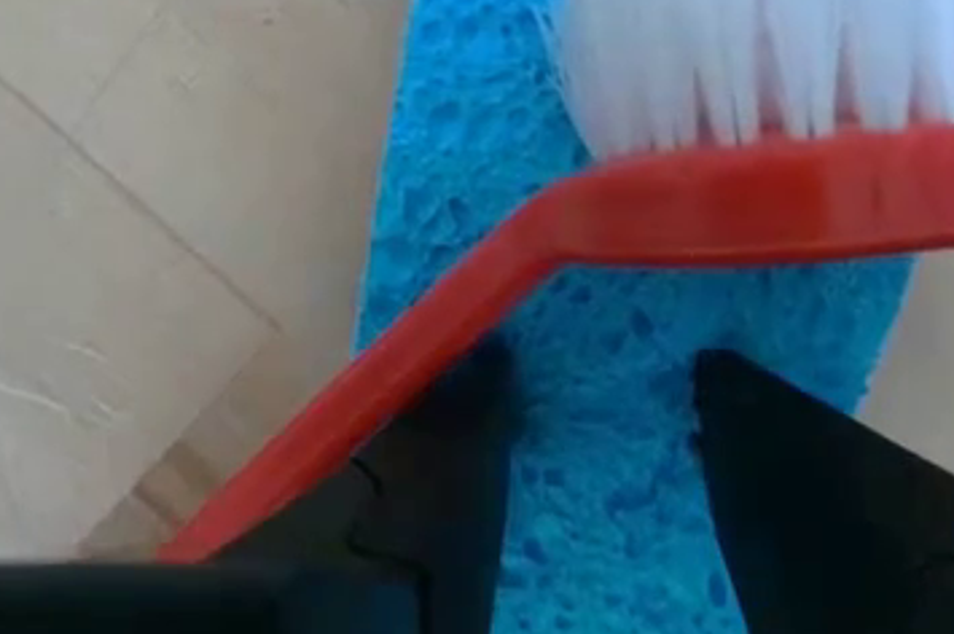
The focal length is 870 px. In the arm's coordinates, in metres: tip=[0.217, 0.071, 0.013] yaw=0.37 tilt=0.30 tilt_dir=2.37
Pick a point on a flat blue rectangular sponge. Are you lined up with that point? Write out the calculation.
Flat blue rectangular sponge: at (600, 393)
Where the gripper would land: (611, 381)
Error right in the picture ≈ -0.001 m
Error up in the picture ≈ -0.001 m
Picture right, in the arm's axes = (cos(yaw), sin(yaw)) = (cos(0.37), sin(0.37)) = (0.932, 0.362)
Picture up, in the arm's axes = (-sin(yaw), cos(yaw)) = (-0.362, 0.932)
Move = error right × picture right + error up × picture up = -0.001 × (0.932, 0.362) + (-0.001) × (-0.362, 0.932) = (-0.001, -0.001) m
Goal = tip + move = (0.217, 0.071) + (-0.001, -0.001) = (0.216, 0.070) m
Length of the move = √((-0.001)² + (-0.001)²) = 0.001 m
Lined up (within 0.02 m)? 0.001 < 0.02, so yes
